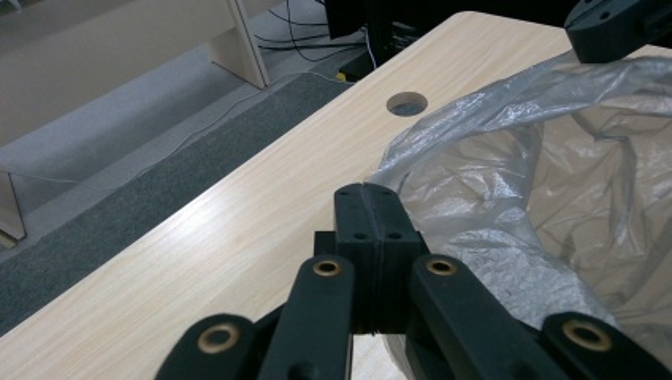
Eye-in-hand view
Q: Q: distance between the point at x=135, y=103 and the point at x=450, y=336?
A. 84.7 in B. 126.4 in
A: A. 84.7 in
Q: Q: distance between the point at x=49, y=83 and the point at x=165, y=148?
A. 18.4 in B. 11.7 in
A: A. 18.4 in
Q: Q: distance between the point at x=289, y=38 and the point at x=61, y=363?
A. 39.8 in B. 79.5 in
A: B. 79.5 in
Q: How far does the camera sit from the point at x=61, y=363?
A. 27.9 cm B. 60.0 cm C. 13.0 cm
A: A. 27.9 cm
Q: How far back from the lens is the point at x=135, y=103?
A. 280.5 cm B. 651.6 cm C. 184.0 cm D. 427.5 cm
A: C. 184.0 cm
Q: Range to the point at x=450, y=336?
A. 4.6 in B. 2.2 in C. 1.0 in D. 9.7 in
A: B. 2.2 in
